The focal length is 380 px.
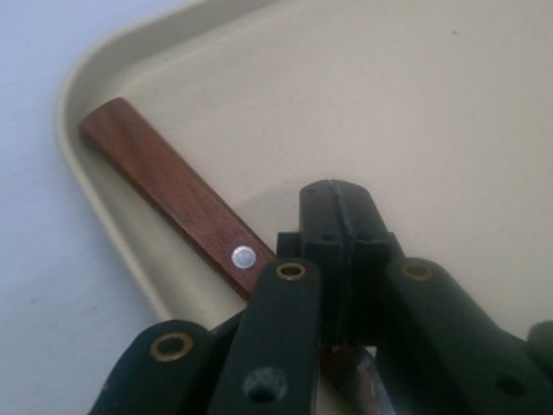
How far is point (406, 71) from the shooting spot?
139mm

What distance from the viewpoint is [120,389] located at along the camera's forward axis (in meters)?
0.052

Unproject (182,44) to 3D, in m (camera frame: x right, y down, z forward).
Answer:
(-0.033, -0.057, 0.131)

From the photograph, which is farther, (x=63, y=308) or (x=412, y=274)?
(x=63, y=308)

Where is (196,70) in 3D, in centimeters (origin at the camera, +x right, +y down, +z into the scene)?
(-2.8, -4.8, 13.0)

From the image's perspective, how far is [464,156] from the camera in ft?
0.422

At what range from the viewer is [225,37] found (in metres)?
0.136

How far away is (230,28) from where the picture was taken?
136 mm

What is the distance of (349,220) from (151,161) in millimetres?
59

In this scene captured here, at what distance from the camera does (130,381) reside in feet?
0.175

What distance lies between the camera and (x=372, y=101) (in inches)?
5.23

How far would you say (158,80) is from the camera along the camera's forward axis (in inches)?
5.02

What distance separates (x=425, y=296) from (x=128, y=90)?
11.0 cm

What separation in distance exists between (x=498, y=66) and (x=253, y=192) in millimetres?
111

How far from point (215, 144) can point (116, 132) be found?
0.096 ft

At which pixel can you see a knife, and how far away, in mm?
[175, 196], 104 mm

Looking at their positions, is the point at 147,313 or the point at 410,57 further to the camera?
the point at 410,57

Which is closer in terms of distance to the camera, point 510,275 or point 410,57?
point 510,275
